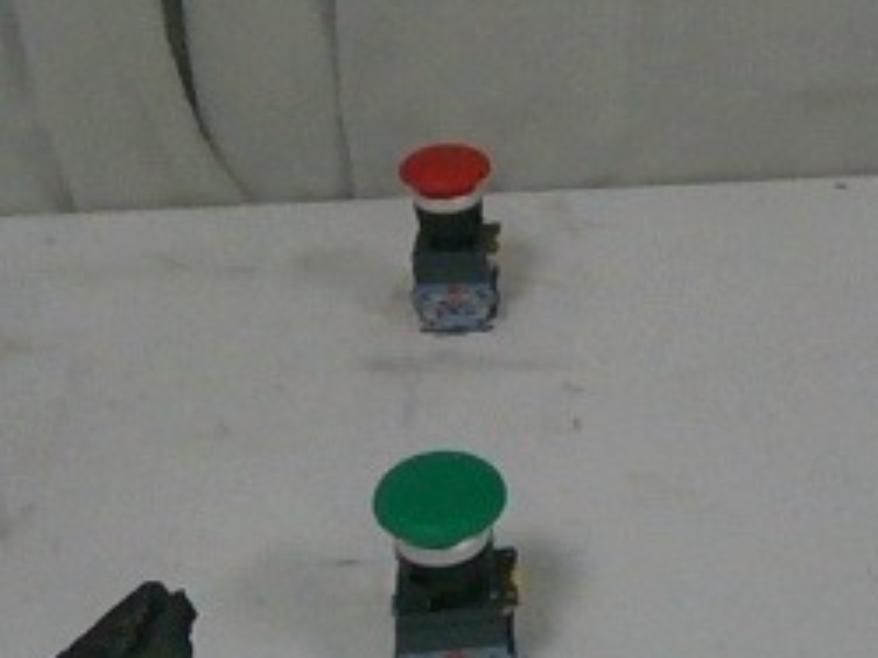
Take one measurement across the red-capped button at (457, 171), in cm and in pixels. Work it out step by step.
Real size ~ 3.8 cm
Opposite edges: (400, 171), (491, 171)
Size in the image = 491 - 400 = 91 px
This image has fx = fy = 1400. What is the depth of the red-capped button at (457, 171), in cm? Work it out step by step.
Distance = focal length * real size / size in the image = 1400 * 3.8 / 91 = 58.5 cm
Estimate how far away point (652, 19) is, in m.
0.66
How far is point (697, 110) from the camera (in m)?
0.69
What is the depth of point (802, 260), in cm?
65.3
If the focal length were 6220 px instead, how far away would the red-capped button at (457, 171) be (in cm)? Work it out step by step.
Distance = focal length * real size / size in the image = 6220 * 3.8 / 91 = 259.7 cm
